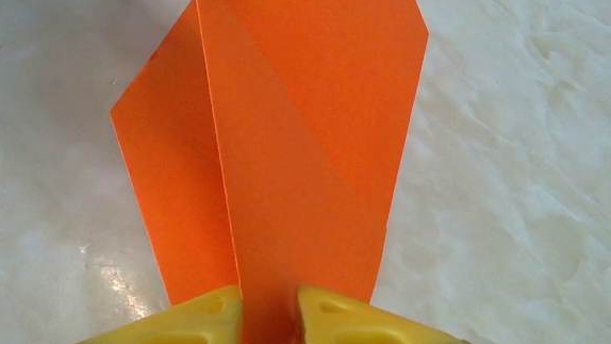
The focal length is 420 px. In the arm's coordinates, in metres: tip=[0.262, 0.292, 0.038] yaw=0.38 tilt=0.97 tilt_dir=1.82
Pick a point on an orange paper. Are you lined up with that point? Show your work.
Orange paper: pixel (271, 201)
Where the gripper would land, going straight down: (273, 306)
Error right in the image ≈ -0.002 m
Error up in the image ≈ 0.021 m
Image right, in the arm's axes = (cos(yaw), sin(yaw)) = (cos(0.38), sin(0.38)) = (0.929, 0.371)
Image up, in the arm's axes = (-sin(yaw), cos(yaw)) = (-0.371, 0.929)
Move = error right × image right + error up × image up = -0.002 × (0.929, 0.371) + 0.021 × (-0.371, 0.929) = (-0.010, 0.019) m
Goal = tip + move = (0.262, 0.292) + (-0.010, 0.019) = (0.252, 0.311) m
Distance to move = √((-0.010)² + 0.019²) = 0.021 m
Lined up (within 0.02 m)? 0.021 ≥ 0.02, so no
